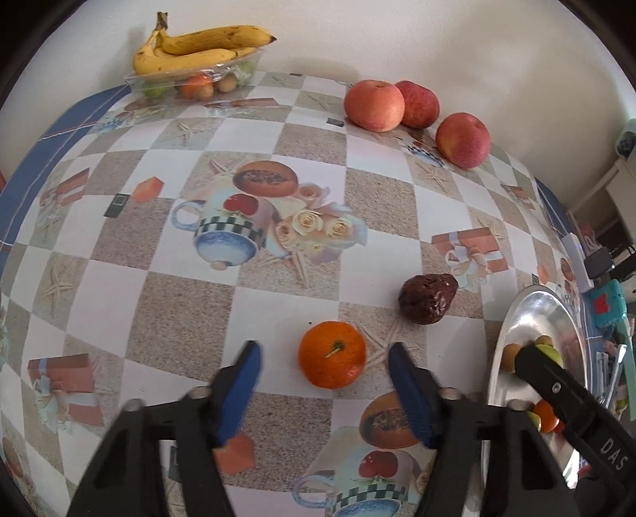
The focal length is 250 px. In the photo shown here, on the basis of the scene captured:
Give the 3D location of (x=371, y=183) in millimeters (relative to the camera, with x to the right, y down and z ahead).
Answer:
(44, -85, 201)

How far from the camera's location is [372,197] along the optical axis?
0.645 ft

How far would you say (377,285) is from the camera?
0.550ft

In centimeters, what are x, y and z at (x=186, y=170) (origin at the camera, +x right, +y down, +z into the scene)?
(-11.7, -9.5, 17.2)

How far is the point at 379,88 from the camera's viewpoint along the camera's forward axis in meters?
0.205

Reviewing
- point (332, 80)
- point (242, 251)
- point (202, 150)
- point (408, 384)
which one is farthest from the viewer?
point (332, 80)

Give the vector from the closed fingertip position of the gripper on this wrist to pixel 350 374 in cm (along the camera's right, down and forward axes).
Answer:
(1.5, 1.2, -1.5)

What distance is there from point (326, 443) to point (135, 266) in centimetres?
17.0

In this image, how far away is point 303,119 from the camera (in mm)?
232

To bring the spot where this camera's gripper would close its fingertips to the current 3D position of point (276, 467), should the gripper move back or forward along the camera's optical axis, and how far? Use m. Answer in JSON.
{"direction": "back", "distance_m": 0.024}

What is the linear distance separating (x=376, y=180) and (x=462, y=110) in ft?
1.068

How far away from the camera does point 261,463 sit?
0.106m

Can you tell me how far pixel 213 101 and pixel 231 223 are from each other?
213 millimetres

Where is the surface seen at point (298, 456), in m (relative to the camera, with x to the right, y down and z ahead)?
(-0.013, 0.101, 0.112)

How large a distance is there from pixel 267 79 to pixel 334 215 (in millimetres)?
297

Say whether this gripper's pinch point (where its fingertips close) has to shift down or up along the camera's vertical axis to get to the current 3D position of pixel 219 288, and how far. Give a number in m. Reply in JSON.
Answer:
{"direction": "up", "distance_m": 0.029}

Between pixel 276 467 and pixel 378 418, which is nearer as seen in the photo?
pixel 276 467

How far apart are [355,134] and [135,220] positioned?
0.769 feet

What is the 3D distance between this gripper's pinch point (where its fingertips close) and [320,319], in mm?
22

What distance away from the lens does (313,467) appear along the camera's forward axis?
0.362ft

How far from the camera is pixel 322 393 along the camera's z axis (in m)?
0.131

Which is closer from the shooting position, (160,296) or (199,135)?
(160,296)

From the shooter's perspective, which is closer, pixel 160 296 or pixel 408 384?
pixel 408 384

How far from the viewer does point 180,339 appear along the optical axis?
0.126 meters

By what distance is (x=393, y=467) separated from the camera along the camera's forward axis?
117 millimetres

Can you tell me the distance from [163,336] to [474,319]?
0.759ft

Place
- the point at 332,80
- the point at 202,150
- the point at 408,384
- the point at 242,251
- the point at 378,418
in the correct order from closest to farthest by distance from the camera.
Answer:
the point at 408,384 < the point at 378,418 < the point at 242,251 < the point at 202,150 < the point at 332,80
